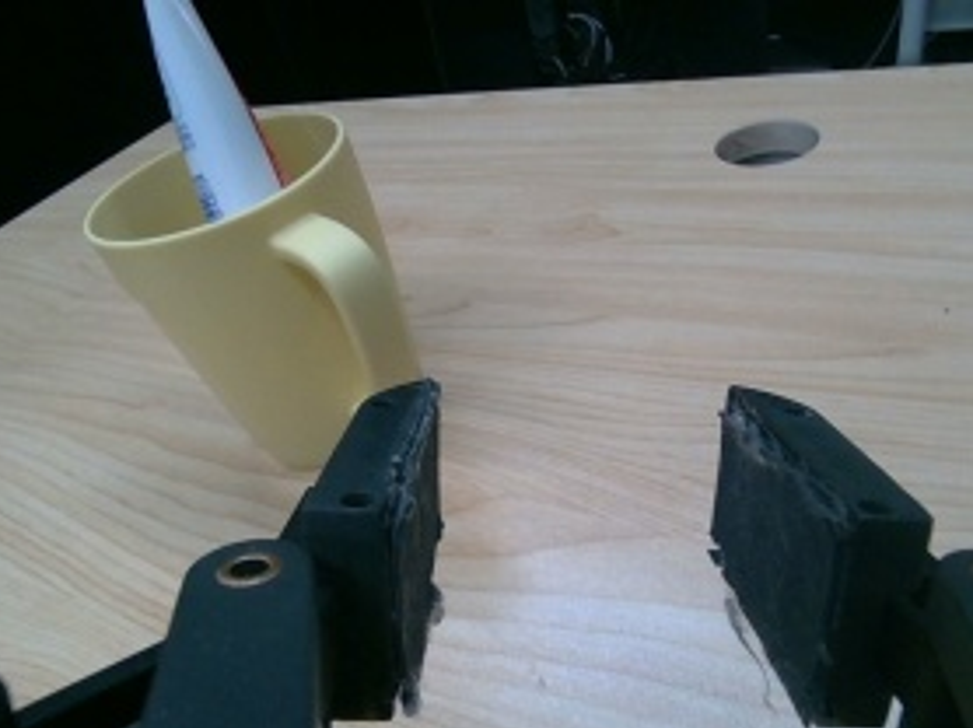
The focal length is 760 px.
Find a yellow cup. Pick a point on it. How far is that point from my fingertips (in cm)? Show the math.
Where the fingertips would meet: pixel (576, 464), depth ≈ 11.2 cm
Yellow cup: pixel (267, 288), depth ≈ 22.0 cm
Forward = object depth - fingertip depth = 22.0 - 11.2 = 10.8 cm
Right of the fingertips ≈ -8.1 cm
Down from the fingertips ≈ -4.4 cm
Distance = √(forward² + right² + down²) = √(10.8² + (-8.1)² + (-4.4)²) = 14.2 cm
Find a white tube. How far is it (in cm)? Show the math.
Location: (225, 148)
Edges: (172, 114), (235, 93)
Apparent size = √((235 - 172)² + (114 - 93)²) = 66 px
True size ≈ 2.0 cm
Distance = focal length × true size / apparent size = 760 × 2.0 / 66 = 23.0 cm
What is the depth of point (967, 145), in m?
0.333
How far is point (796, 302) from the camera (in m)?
0.282
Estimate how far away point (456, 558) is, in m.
0.232
